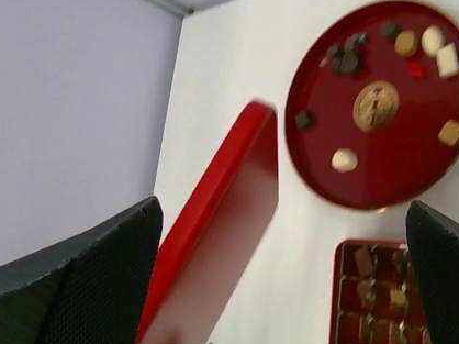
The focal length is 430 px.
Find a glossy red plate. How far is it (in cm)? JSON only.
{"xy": [402, 158], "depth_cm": 56.6}
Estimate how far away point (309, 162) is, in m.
0.66
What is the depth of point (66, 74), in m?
0.82
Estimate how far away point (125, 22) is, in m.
0.91
